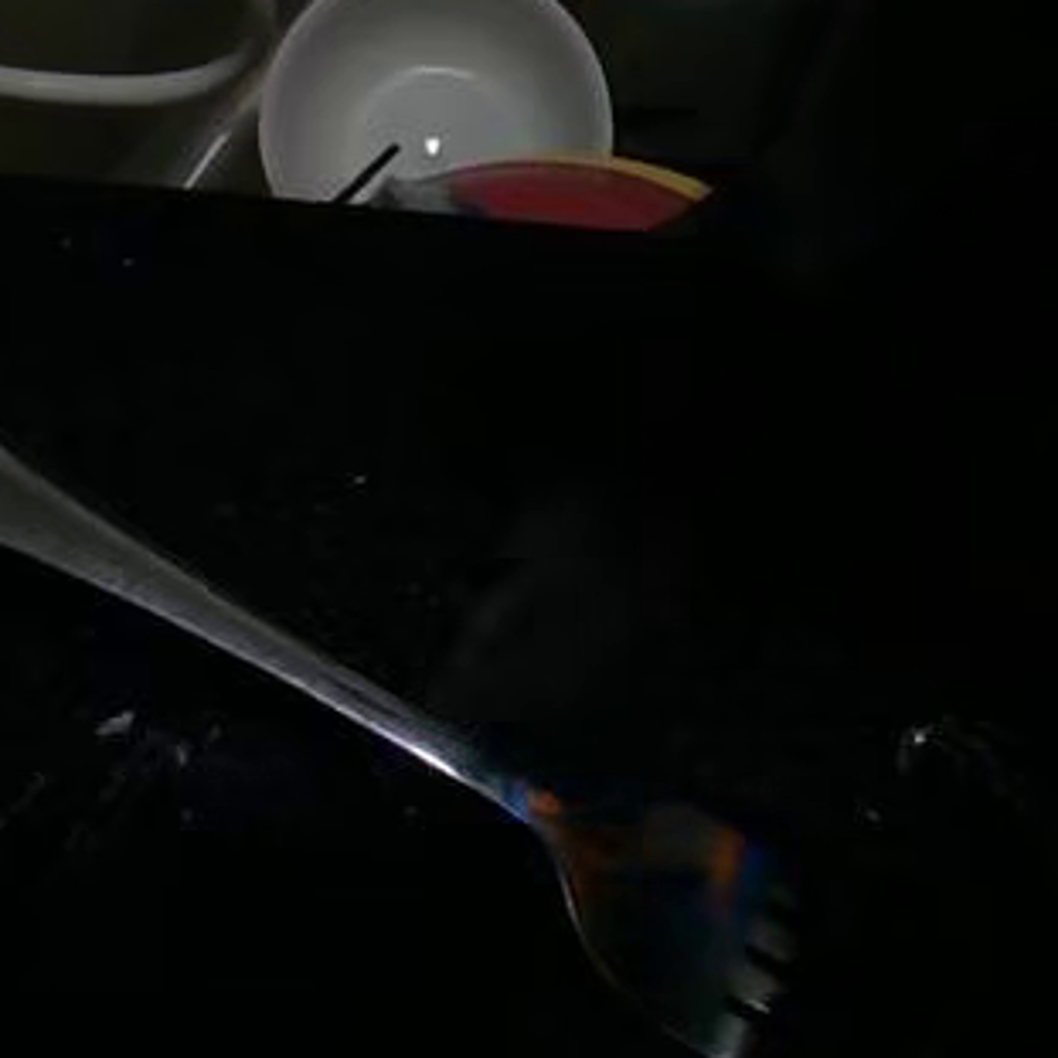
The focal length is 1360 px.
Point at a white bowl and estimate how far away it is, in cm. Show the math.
Pixel: (443, 59)
Edge pixels: (262, 94), (587, 39)
Size in pixels = √((587 − 262)² + (94 − 39)²) = 330 px
True size ≈ 14.0 cm
Depth = focal length × true size ÷ size in pixels = 1360 × 14.0 ÷ 330 = 57.7 cm
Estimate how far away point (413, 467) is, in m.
0.21
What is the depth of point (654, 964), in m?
0.11
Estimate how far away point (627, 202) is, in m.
0.52
